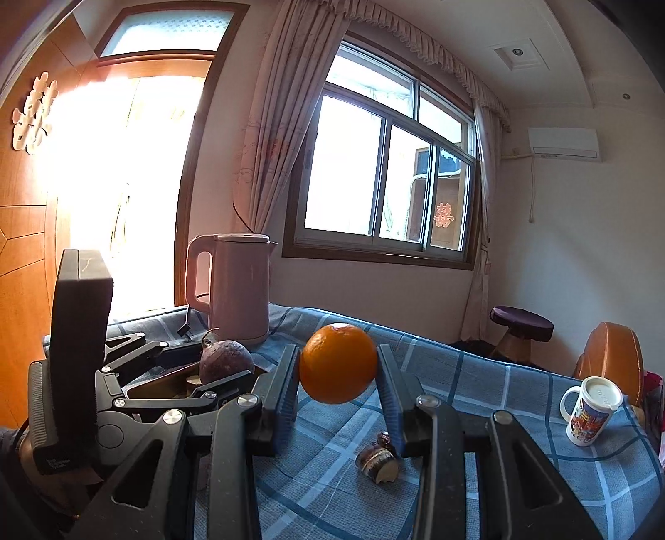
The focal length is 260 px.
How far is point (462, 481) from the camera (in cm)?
4.0
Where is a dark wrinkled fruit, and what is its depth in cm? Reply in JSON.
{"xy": [222, 359], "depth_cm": 17.6}
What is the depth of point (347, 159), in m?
1.44
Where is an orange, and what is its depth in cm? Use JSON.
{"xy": [338, 359], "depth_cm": 10.2}
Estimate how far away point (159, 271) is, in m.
1.05
